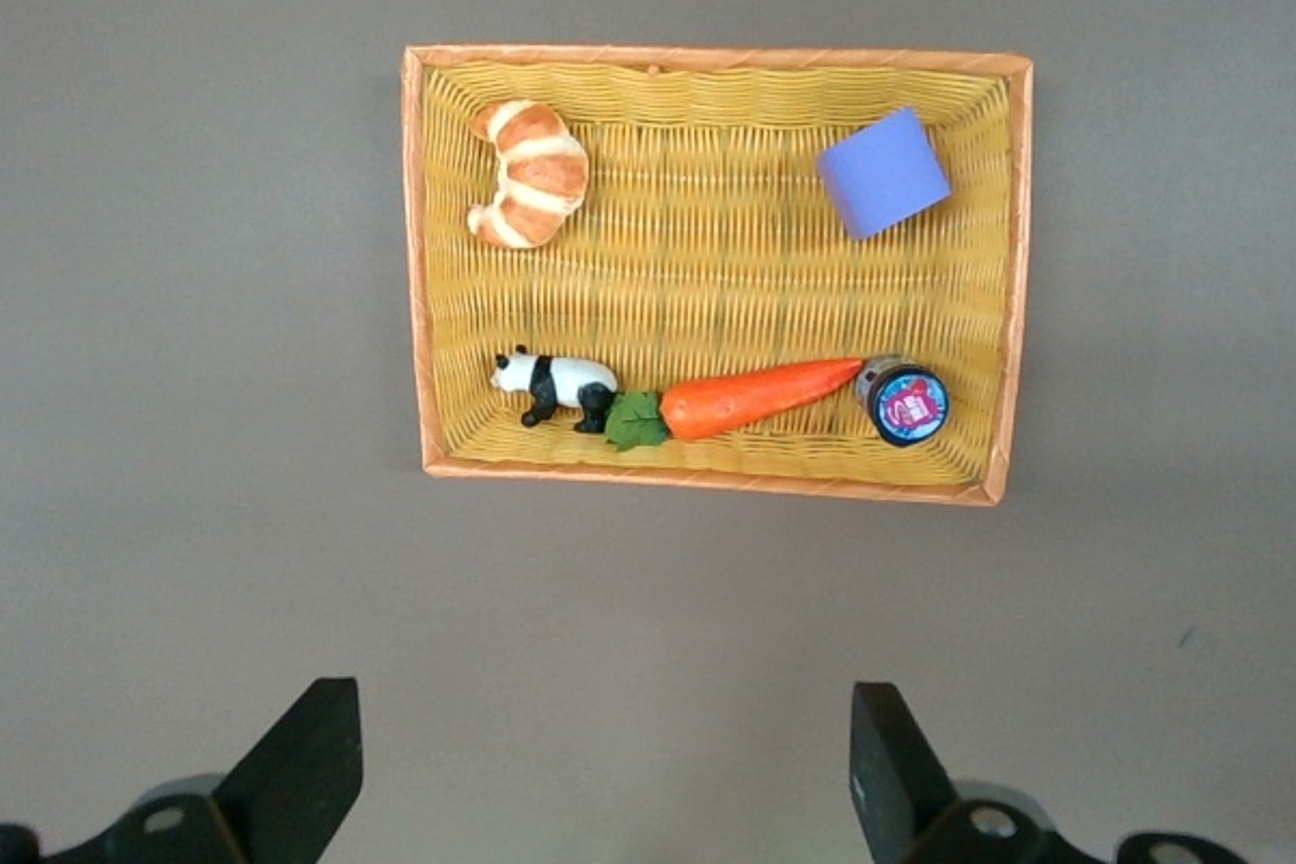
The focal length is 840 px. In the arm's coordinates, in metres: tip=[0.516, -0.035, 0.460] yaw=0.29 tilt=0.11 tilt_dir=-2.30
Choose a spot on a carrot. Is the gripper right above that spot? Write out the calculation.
Carrot: pixel (701, 408)
Spot straight below the gripper: (699, 417)
Error right in the image ≈ 0.001 m
Error up in the image ≈ 0.007 m
Image right, in the arm's axes = (cos(yaw), sin(yaw)) = (cos(0.29), sin(0.29)) = (0.958, 0.286)
Image up, in the arm's axes = (-sin(yaw), cos(yaw)) = (-0.286, 0.958)
Move = error right × image right + error up × image up = 0.001 × (0.958, 0.286) + 0.007 × (-0.286, 0.958) = (-0.001, 0.007) m
Target = tip + move = (0.516, -0.035) + (-0.001, 0.007) = (0.515, -0.028) m
Distance to move = √((-0.001)² + 0.007²) = 0.007 m
Lined up (within 0.02 m)? 0.007 < 0.02, so yes
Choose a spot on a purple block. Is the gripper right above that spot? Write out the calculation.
Purple block: pixel (883, 175)
Spot straight below the gripper: (699, 417)
Error right in the image ≈ 0.117 m
Error up in the image ≈ 0.158 m
Image right, in the arm's axes = (cos(yaw), sin(yaw)) = (cos(0.29), sin(0.29)) = (0.958, 0.286)
Image up, in the arm's axes = (-sin(yaw), cos(yaw)) = (-0.286, 0.958)
Move = error right × image right + error up × image up = 0.117 × (0.958, 0.286) + 0.158 × (-0.286, 0.958) = (0.067, 0.185) m
Target = tip + move = (0.516, -0.035) + (0.067, 0.185) = (0.583, 0.150) m
Distance to move = √(0.067² + 0.185²) = 0.197 m
Lined up (within 0.02 m)? 0.197 ≥ 0.02, so no
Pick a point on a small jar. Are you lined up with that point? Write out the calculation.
Small jar: pixel (902, 395)
Spot straight below the gripper: (699, 417)
Error right in the image ≈ 0.129 m
Error up in the image ≈ 0.022 m
Image right, in the arm's axes = (cos(yaw), sin(yaw)) = (cos(0.29), sin(0.29)) = (0.958, 0.286)
Image up, in the arm's axes = (-sin(yaw), cos(yaw)) = (-0.286, 0.958)
Move = error right × image right + error up × image up = 0.129 × (0.958, 0.286) + 0.022 × (-0.286, 0.958) = (0.117, 0.058) m
Target = tip + move = (0.516, -0.035) + (0.117, 0.058) = (0.633, 0.023) m
Distance to move = √(0.117² + 0.058²) = 0.131 m
Lined up (within 0.02 m)? 0.131 ≥ 0.02, so no
